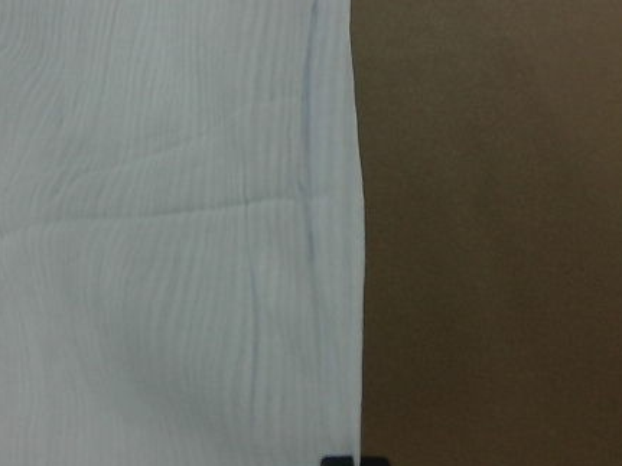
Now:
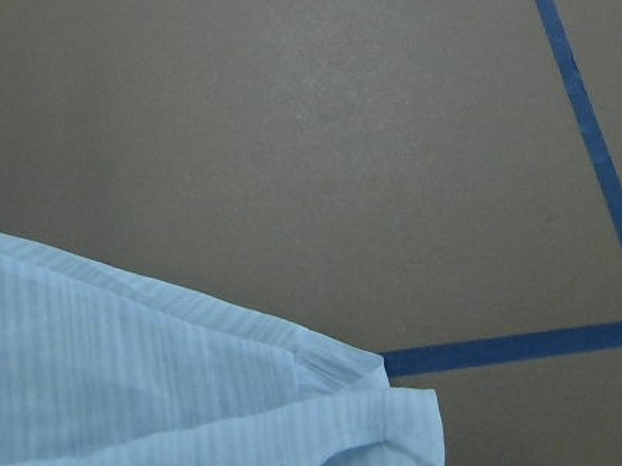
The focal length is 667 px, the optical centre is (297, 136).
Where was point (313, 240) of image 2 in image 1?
out of view
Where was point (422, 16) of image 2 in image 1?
out of view
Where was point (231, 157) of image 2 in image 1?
out of view
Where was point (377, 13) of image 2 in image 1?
out of view
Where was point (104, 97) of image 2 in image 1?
out of view
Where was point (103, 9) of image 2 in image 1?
out of view
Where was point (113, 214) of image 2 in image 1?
out of view
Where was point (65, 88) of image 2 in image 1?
out of view
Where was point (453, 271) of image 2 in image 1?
out of view
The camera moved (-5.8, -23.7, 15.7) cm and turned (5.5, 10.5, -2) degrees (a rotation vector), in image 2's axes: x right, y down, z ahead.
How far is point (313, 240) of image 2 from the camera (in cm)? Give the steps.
Match in image 1: out of view, so can't triangulate
Depth ≈ 28.6 cm
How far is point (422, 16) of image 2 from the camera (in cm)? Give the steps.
Match in image 1: out of view, so can't triangulate
Depth ≈ 34.5 cm
